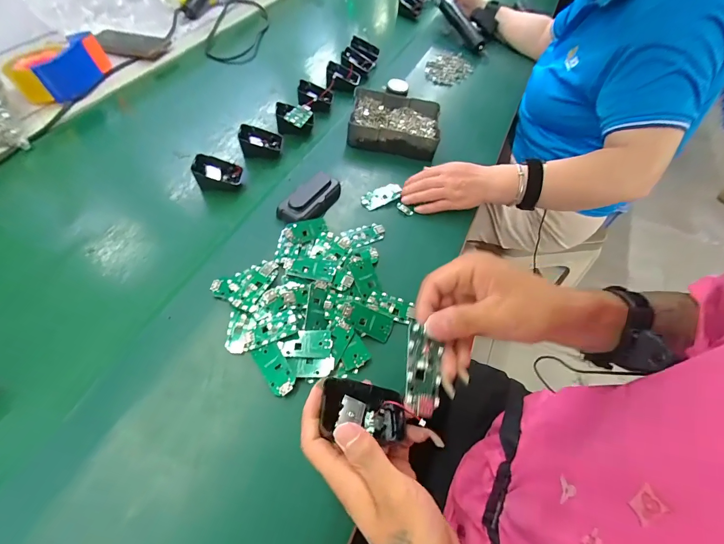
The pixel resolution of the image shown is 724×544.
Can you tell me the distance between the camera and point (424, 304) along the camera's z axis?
0.27 meters

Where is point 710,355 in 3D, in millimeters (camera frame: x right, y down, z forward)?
(241, 58, 232)

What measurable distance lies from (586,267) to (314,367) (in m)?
0.90

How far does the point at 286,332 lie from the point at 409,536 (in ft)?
0.75

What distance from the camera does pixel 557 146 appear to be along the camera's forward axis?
68.8 cm

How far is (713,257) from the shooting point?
59.10 inches

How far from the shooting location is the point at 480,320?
0.25 meters

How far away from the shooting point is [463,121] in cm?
79.9

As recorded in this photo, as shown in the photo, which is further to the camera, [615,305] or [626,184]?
[626,184]

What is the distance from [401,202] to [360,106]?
0.761 feet

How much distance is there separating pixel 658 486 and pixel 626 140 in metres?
0.47

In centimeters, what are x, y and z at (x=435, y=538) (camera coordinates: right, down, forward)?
(4.5, 16.1, 20.3)

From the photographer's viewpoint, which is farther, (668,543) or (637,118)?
(637,118)

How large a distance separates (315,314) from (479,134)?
2.184 ft

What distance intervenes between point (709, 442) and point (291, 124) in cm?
62.2

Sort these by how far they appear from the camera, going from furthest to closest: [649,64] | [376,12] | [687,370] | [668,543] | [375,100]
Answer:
[376,12] → [375,100] → [649,64] → [687,370] → [668,543]

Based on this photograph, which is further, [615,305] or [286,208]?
[286,208]

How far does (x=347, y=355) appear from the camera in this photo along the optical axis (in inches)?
15.18

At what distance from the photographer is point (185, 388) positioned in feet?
1.16

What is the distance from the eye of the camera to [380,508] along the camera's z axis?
21.0 cm

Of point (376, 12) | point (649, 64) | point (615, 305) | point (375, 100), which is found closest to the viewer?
point (615, 305)

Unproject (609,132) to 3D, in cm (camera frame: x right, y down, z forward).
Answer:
(37.3, -20.9, 50.4)

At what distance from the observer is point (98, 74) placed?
0.64m
